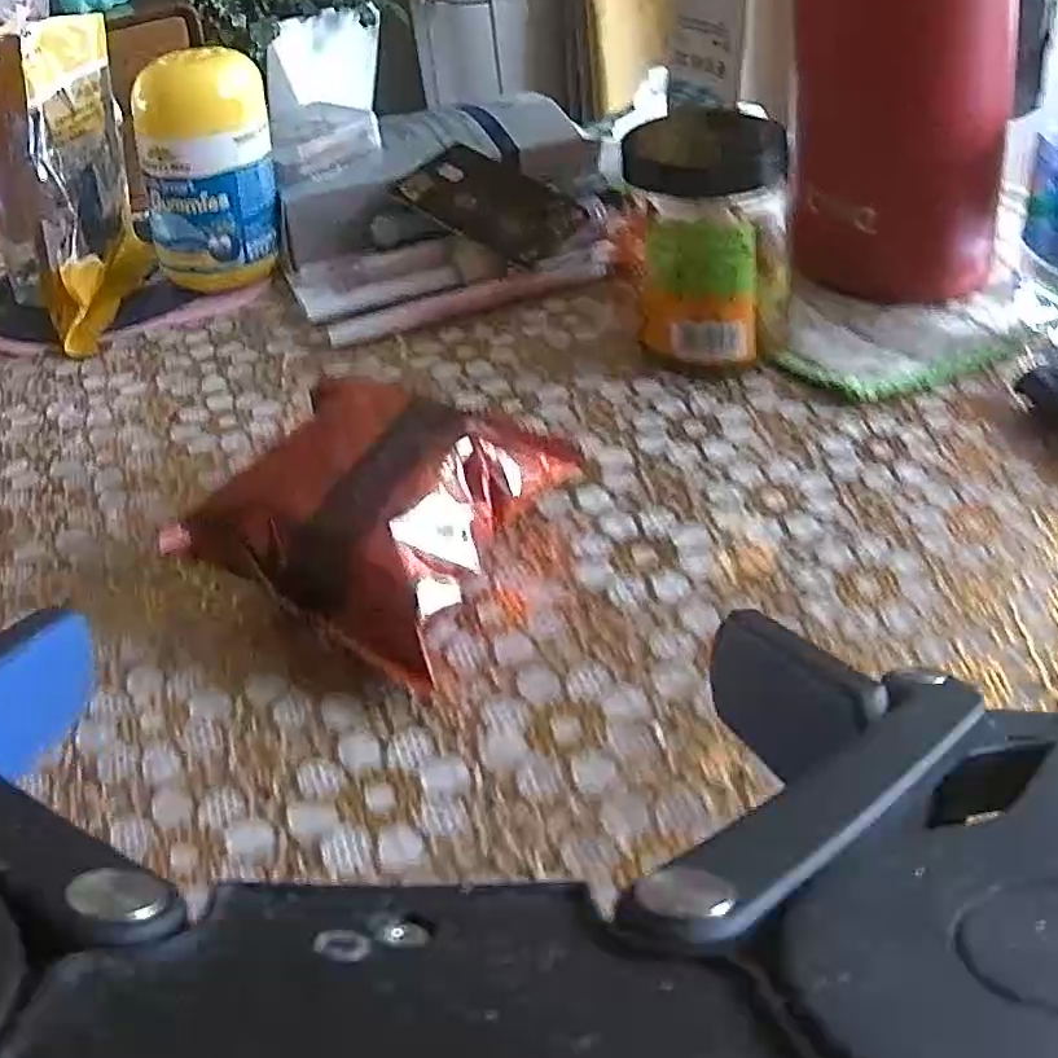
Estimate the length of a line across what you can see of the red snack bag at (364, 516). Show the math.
Actual size ≈ 6.9 cm
Endpoints: (307, 619), (432, 399)
Apparent size = √((432 − 307)² + (619 − 399)²) = 253 px
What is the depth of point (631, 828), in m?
0.194
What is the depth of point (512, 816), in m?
0.201
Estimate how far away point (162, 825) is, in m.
0.207
